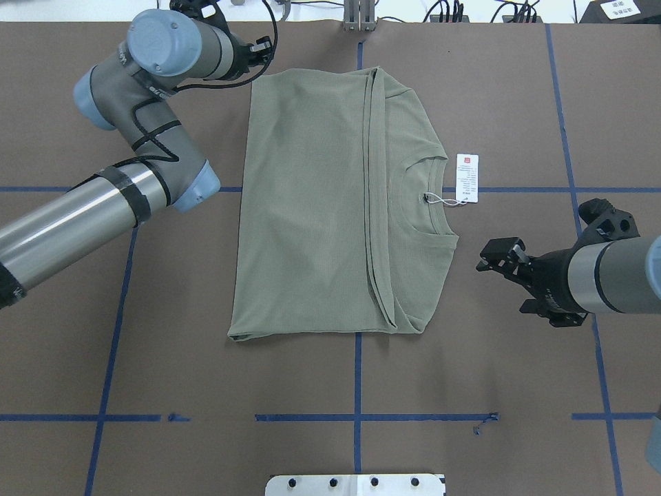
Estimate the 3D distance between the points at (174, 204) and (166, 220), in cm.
21.7
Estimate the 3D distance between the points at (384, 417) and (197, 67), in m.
0.577
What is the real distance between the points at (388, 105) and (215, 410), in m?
0.641
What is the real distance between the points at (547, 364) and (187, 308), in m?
0.607
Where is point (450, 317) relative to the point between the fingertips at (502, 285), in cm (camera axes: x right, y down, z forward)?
-5.5, 6.5, 12.3
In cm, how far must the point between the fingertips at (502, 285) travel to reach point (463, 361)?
16.6
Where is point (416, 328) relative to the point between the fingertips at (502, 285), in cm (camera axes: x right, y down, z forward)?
-11.5, 8.0, 10.1
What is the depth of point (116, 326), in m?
0.802
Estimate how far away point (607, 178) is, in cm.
90.9
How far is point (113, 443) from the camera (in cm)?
73.7
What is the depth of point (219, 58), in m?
0.675
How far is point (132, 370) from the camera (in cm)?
78.1
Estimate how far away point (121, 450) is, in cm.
73.6
